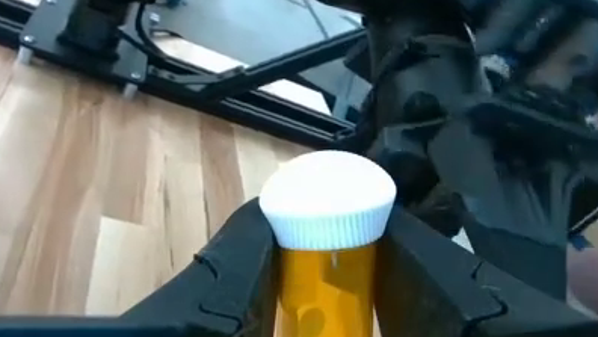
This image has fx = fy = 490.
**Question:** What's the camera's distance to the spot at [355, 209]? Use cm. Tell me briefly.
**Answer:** Estimated at 8.8 cm.

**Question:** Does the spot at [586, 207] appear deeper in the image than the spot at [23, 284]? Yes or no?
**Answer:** No

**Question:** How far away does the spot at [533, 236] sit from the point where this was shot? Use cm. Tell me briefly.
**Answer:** I'd say 15.4 cm.

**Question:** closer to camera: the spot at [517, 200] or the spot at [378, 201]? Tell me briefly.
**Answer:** Closer: the spot at [378, 201]

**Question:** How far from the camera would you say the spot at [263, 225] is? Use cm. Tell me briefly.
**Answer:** The spot at [263, 225] sits about 8.9 cm away.

